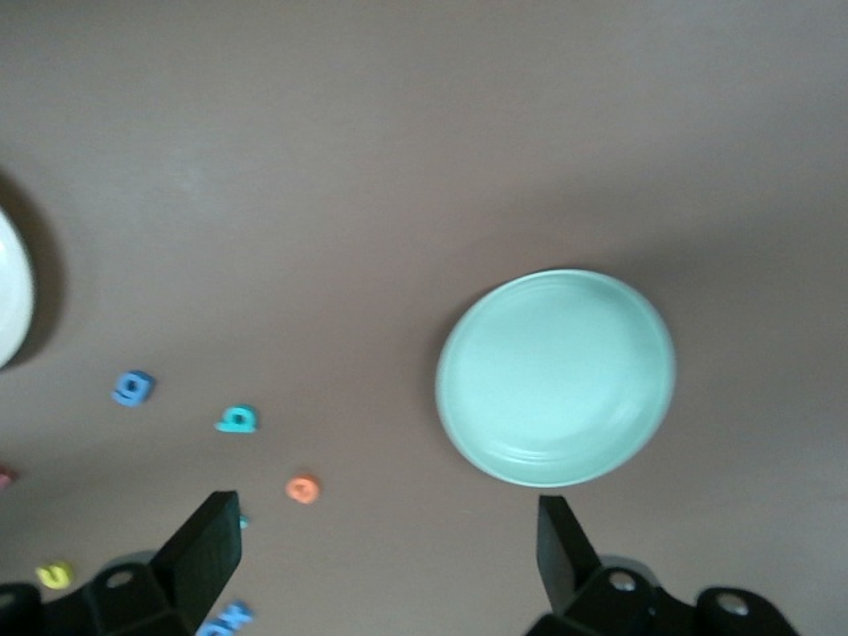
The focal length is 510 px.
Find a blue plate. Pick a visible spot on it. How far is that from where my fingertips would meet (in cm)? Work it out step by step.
Where the fingertips would meet: pixel (393, 506), depth ~ 16.4 cm
Blue plate: pixel (554, 378), depth ~ 45.6 cm
Ahead = object depth - fingertip depth = 45.6 - 16.4 = 29.2 cm
Right of the fingertips ~ 12.4 cm
Down from the fingertips ~ -0.8 cm
Total distance = sqrt(ahead**2 + right**2 + down**2) = sqrt(29.2**2 + 12.4**2 + (-0.8)**2) = 31.7 cm
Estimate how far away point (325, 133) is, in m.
0.398
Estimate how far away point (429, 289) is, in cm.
43.5
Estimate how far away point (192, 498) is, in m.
0.489
